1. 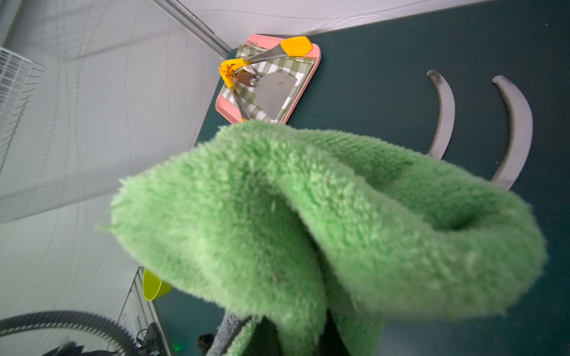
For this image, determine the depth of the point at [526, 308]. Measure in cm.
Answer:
17.3 cm
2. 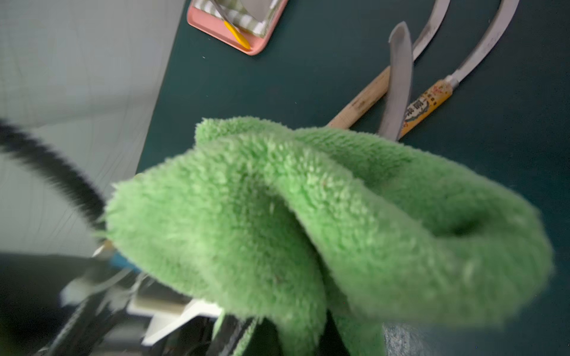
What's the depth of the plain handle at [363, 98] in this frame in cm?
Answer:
25.6 cm
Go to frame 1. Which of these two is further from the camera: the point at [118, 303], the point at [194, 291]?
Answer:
The point at [118, 303]
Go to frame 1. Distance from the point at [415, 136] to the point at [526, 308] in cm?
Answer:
18.3 cm
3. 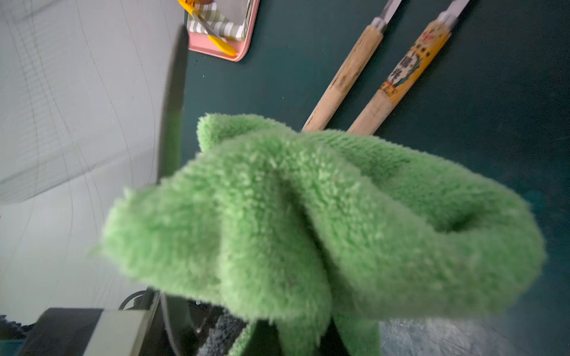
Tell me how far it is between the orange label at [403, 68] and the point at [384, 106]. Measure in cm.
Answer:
3.3 cm
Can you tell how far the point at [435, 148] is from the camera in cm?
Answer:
18.5 cm
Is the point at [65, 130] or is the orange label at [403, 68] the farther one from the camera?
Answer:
The point at [65, 130]
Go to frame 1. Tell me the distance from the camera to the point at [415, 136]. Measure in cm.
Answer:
26.0 cm
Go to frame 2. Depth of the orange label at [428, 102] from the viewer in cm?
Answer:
22.4 cm
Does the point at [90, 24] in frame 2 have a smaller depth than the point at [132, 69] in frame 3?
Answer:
Yes
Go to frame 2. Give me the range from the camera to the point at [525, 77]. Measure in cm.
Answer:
20.3 cm
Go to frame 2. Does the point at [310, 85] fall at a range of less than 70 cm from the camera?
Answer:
Yes
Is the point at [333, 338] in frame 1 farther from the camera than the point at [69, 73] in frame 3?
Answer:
No
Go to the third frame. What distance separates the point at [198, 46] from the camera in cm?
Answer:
51.1 cm
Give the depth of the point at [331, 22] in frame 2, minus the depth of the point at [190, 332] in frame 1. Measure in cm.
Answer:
-10.8 cm
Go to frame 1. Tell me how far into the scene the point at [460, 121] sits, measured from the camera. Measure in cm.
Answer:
23.6 cm
